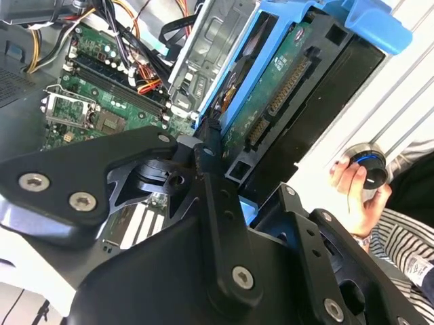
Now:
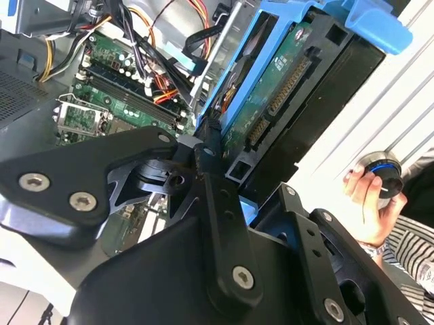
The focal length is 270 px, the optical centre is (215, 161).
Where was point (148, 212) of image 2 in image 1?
[137, 204]
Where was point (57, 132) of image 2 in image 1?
[46, 123]
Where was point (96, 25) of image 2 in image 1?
[81, 16]
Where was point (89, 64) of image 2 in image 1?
[75, 55]
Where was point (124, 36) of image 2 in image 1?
[109, 28]
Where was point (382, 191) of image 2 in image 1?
[367, 182]
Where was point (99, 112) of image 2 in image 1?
[86, 103]
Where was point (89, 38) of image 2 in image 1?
[75, 29]
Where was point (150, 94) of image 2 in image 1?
[133, 84]
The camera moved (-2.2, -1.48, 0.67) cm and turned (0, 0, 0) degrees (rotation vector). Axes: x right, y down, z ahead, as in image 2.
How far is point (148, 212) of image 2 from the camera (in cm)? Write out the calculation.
Same point in image 1: (137, 204)
Lens distortion: small
Corrected for the turn = (137, 204) rotated by (0, 0, 0) degrees = (137, 204)
Shift in x = 137 − 148 = -11 px
Pixels from centre = 137 − 215 = -78 px
Depth = (focal length × move right − pixels from centre × move ahead) / shift = (270 × (-2.2) − (-78) × 0.67) / (-11) = (-594 − (-52.26)) / (-11) = -541.74 / (-11) = 49.2 cm
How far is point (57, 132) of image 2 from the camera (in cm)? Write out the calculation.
Same point in image 1: (46, 123)
Lens distortion: small
Corrected for the turn = (46, 123) rotated by (0, 0, 0) degrees = (46, 123)
Shift in x = 46 − 57 = -11 px
Pixels from centre = 46 − 215 = -169 px
Depth = (focal length × move right − pixels from centre × move ahead) / shift = (270 × (-2.2) − (-169) × 0.67) / (-11) = (-594 − (-113.23)) / (-11) = -480.77 / (-11) = 43.7 cm
